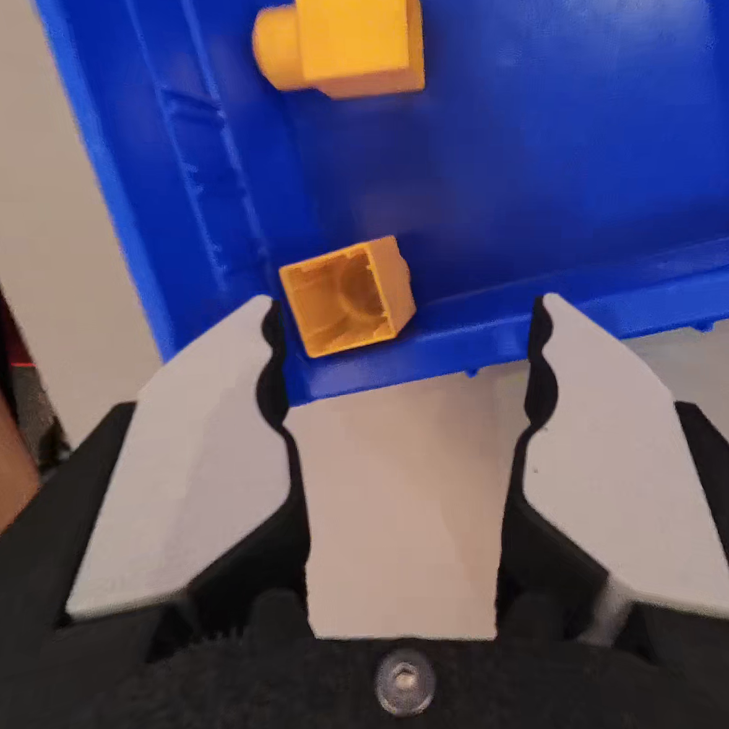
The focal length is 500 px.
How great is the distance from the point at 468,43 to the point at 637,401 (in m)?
0.161

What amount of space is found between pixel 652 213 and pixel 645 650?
171 mm

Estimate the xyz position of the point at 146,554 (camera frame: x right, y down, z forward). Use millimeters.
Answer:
(-27, 24, 69)

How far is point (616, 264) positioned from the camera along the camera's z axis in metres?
0.186

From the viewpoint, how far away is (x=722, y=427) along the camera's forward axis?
195 mm

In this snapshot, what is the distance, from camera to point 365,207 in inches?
8.24

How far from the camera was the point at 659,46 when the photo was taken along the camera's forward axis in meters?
0.162

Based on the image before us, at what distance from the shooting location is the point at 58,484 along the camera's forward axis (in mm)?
80

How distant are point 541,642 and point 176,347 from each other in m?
0.110

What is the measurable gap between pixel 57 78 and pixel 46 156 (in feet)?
0.117

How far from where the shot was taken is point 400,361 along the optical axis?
172 millimetres

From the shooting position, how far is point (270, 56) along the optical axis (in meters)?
0.175

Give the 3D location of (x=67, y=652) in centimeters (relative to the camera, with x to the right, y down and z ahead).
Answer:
(-3.2, 3.1, 6.1)

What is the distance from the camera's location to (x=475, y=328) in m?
0.161

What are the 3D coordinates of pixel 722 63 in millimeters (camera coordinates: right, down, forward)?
(128, -108, 158)

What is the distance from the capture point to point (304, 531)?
3.12 inches
